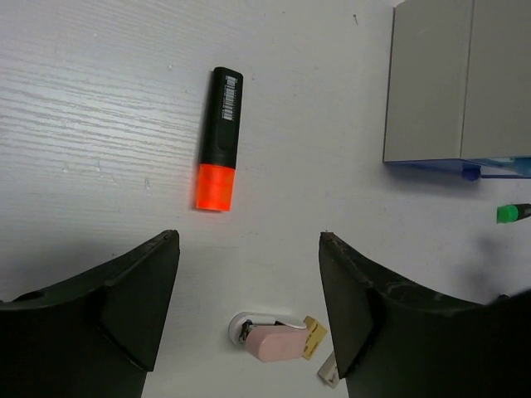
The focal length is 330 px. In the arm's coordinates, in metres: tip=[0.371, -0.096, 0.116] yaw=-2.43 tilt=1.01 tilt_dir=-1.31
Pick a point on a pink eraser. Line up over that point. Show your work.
Pink eraser: at (270, 343)
Going straight down, the gripper lands at: (172, 223)
Error right in the picture ≈ 0.059 m
Error up in the picture ≈ -0.089 m
Picture right, in the arm's axes = (cos(yaw), sin(yaw)) = (cos(-2.43), sin(-2.43)) = (-0.757, -0.653)
Picture up, in the arm's axes = (-sin(yaw), cos(yaw)) = (0.653, -0.757)
Move = error right * picture right + error up * picture up = 0.059 * (-0.757, -0.653) + (-0.089) * (0.653, -0.757) = (-0.103, 0.029) m
Goal = tip + move = (0.371, -0.096) + (-0.103, 0.029) = (0.268, -0.067) m
Distance to move = sqrt((-0.103)^2 + 0.029^2) = 0.107 m
Lined up before the move (within 0.02 m)? 0.107 >= 0.02, so no
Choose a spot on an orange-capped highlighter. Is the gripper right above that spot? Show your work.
Orange-capped highlighter: at (216, 173)
Going straight down, the gripper lands at: (172, 223)
Error right in the picture ≈ 0.026 m
Error up in the picture ≈ 0.035 m
Picture right, in the arm's axes = (cos(yaw), sin(yaw)) = (cos(-2.43), sin(-2.43)) = (-0.757, -0.653)
Picture up, in the arm's axes = (-sin(yaw), cos(yaw)) = (0.653, -0.757)
Move = error right * picture right + error up * picture up = 0.026 * (-0.757, -0.653) + 0.035 * (0.653, -0.757) = (0.003, -0.043) m
Goal = tip + move = (0.371, -0.096) + (0.003, -0.043) = (0.374, -0.139) m
Distance to move = sqrt(0.003^2 + (-0.043)^2) = 0.043 m
Lined up (within 0.02 m)? 0.043 >= 0.02, so no
